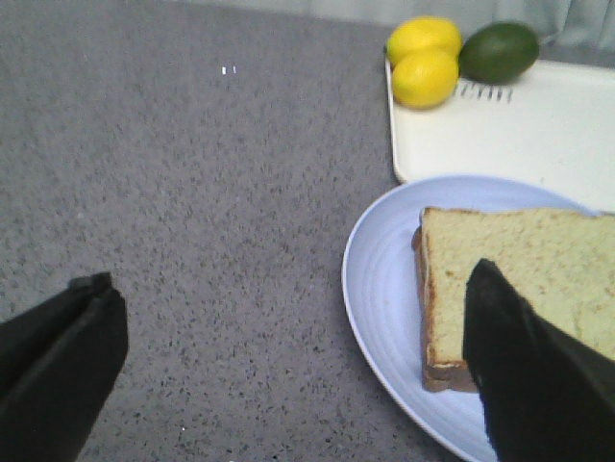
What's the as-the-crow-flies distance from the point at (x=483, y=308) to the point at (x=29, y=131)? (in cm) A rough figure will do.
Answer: 43 cm.
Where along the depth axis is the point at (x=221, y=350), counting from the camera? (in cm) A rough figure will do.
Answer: 28 cm.
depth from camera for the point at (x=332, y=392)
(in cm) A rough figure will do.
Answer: 27 cm.
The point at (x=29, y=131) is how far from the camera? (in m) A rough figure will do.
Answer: 0.41 m.
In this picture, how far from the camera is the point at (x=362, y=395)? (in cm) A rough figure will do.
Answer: 27 cm.
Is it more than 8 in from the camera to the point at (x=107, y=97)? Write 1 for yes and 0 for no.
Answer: 1
